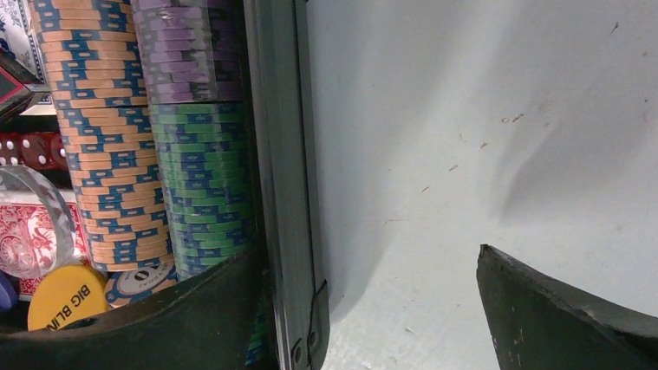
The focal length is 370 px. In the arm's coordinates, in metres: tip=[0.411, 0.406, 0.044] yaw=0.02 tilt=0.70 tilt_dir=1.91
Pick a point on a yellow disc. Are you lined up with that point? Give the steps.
Yellow disc: pixel (68, 299)
Where the gripper would land if lowered vertically: (383, 234)
Offset right in the image ≈ -0.151 m
Offset up in the image ≈ -0.034 m
Image right, in the arm's axes = (cos(yaw), sin(yaw)) = (cos(0.02), sin(0.02)) = (1.000, 0.020)
Image up, in the arm's axes = (-sin(yaw), cos(yaw)) = (-0.020, 1.000)
Move = offset right × image right + offset up × image up = -0.151 × (1.000, 0.020) + (-0.034) × (-0.020, 1.000) = (-0.150, -0.037) m
New position = tip + move = (0.411, 0.406) + (-0.150, -0.037) = (0.261, 0.369) m
Length of the move = √((-0.150)² + (-0.037)²) = 0.154 m
Lined up (within 0.02 m)? 0.154 ≥ 0.02, so no
